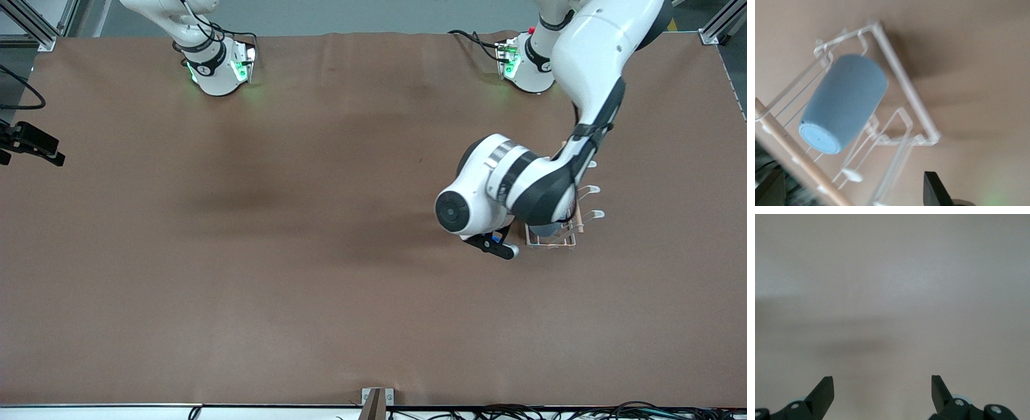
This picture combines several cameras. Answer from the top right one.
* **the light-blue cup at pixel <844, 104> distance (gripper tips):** 9.2 centimeters
